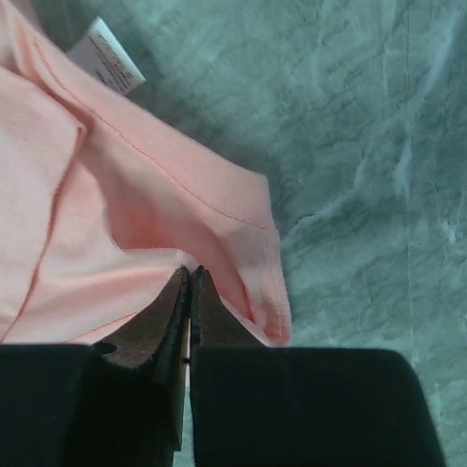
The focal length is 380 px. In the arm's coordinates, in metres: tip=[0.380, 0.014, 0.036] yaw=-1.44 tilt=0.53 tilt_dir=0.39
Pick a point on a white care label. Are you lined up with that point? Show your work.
White care label: pixel (97, 53)
Going straight down, the gripper lands at: (201, 258)
Error right in the picture ≈ -0.039 m
Error up in the picture ≈ 0.082 m
Picture right, in the arm's axes = (cos(yaw), sin(yaw)) = (cos(-1.44), sin(-1.44)) = (0.130, -0.991)
Picture up, in the arm's axes = (-sin(yaw), cos(yaw)) = (0.991, 0.130)
Move = error right × picture right + error up × picture up = -0.039 × (0.130, -0.991) + 0.082 × (0.991, 0.130) = (0.076, 0.049) m
Target = tip + move = (0.380, 0.014) + (0.076, 0.049) = (0.456, 0.063) m
Length of the move = √(0.076² + 0.049²) = 0.090 m
Lined up (within 0.02 m)? 0.090 ≥ 0.02, so no
